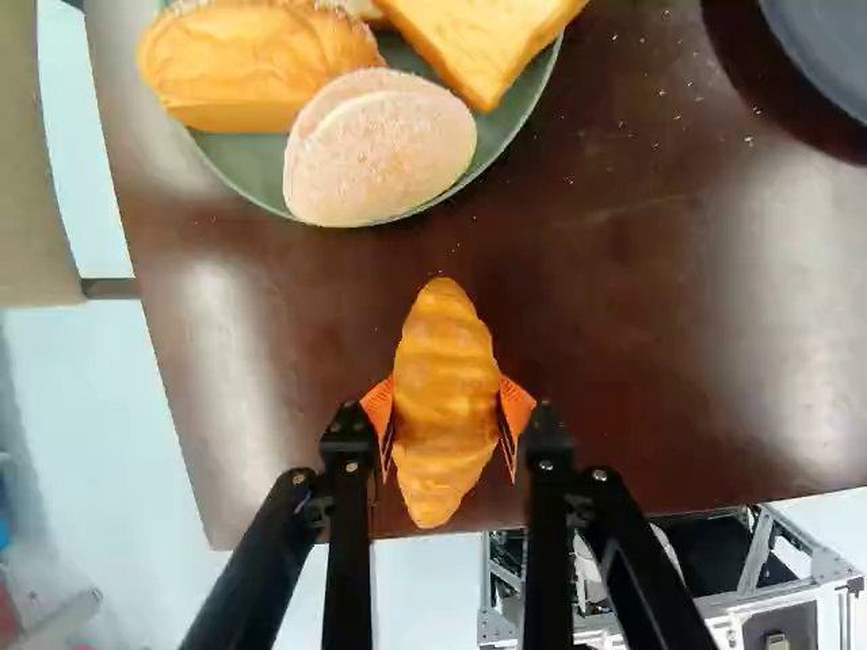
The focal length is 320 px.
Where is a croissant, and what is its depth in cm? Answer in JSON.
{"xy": [447, 373], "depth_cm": 15.8}
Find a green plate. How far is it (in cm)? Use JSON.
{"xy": [248, 161], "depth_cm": 21.7}
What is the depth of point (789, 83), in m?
0.18
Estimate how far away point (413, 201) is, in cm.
18.4
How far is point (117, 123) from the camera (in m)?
0.23
